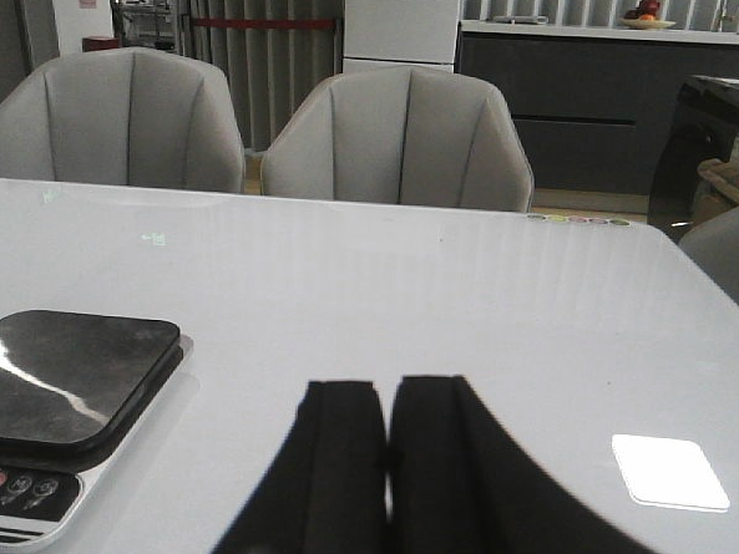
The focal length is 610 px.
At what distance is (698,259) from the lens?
748 mm

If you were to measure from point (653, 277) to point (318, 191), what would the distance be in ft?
2.093

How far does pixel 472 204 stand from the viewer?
1098mm

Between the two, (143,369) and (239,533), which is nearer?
(239,533)

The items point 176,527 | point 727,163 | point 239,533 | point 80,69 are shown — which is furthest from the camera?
point 727,163

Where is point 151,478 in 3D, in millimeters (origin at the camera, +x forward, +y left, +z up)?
(371, 129, -119)

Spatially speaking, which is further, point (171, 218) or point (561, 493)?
point (171, 218)

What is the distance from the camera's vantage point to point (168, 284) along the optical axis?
0.614 meters

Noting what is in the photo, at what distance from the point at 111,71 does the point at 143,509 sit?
1.047 meters

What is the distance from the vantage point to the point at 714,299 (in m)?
0.637

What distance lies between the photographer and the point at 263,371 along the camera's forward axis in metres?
0.480

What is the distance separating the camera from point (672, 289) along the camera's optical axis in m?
0.655

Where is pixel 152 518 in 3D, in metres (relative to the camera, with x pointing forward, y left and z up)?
(0.343, 0.118, -0.132)

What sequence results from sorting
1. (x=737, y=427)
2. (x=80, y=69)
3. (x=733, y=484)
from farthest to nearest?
(x=80, y=69) → (x=737, y=427) → (x=733, y=484)

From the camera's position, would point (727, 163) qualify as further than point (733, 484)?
Yes

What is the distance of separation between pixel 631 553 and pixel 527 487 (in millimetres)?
15

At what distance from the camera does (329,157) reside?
114.9 centimetres

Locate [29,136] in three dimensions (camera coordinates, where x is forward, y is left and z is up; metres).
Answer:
(1.127, 0.622, 0.258)

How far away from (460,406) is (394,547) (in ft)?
0.116

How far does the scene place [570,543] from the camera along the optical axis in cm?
7.0

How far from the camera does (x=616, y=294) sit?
2.088 feet

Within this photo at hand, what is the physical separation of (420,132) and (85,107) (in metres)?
0.638

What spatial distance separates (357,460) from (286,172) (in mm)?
1043
